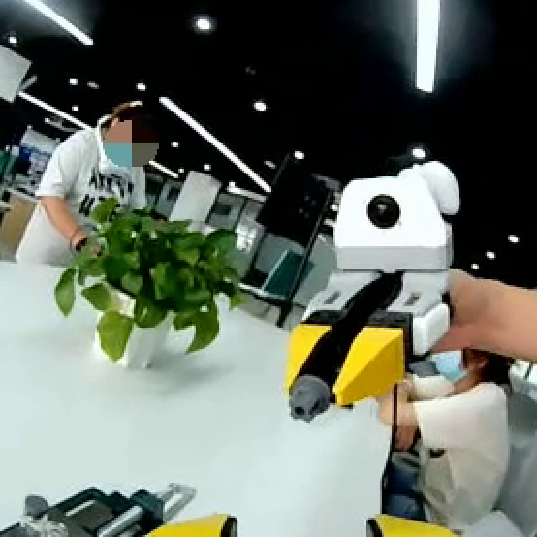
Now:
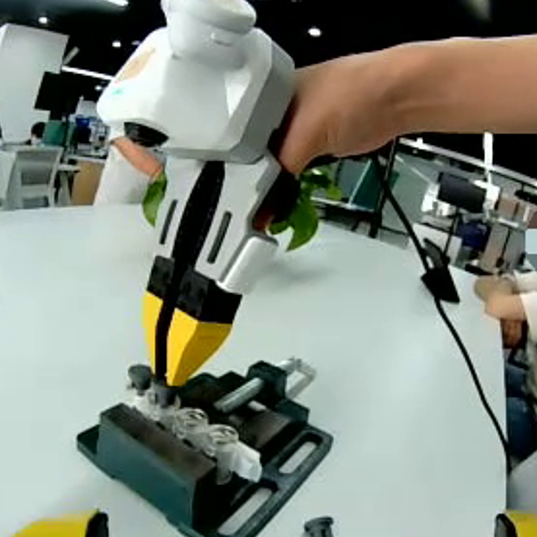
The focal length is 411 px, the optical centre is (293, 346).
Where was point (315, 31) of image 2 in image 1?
[260, 106]
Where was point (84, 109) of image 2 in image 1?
[30, 139]
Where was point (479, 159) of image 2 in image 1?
hidden
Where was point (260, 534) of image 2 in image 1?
out of view
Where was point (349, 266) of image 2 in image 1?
[249, 363]
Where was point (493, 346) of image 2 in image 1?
[378, 457]
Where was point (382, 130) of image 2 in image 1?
moved
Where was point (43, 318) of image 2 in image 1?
out of view
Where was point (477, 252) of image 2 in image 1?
hidden
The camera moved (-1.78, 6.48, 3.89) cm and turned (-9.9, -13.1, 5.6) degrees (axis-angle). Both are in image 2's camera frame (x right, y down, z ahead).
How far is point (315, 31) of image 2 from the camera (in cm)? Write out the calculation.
In image 1: (260, 106)
Lens distortion: too large to triangulate
Depth ≈ 382.7 cm
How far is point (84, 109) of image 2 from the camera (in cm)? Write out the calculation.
In image 1: (30, 139)
Lens distortion: too large to triangulate
Depth ≈ 479.8 cm
